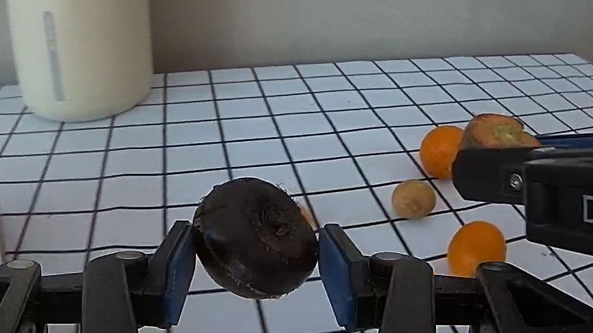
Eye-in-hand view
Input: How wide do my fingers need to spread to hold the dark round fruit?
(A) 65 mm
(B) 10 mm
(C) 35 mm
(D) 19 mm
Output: C
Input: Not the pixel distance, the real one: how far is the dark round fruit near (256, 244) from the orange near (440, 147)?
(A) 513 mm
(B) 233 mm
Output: B
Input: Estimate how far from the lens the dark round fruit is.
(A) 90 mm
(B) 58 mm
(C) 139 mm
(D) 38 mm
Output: C
